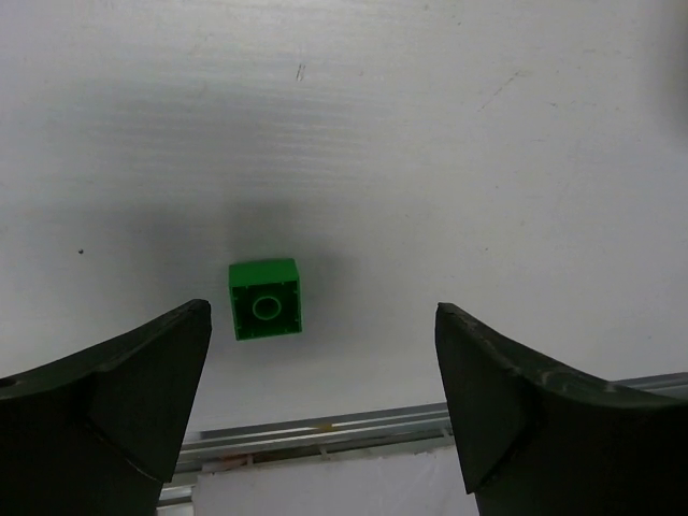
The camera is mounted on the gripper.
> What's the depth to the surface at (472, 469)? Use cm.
around 10.8 cm
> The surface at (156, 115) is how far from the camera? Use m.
around 0.168 m
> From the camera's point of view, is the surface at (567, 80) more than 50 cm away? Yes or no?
no
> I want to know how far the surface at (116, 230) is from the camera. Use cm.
around 18.6 cm
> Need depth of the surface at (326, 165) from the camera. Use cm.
around 19.3 cm
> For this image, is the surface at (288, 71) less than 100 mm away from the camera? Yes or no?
no
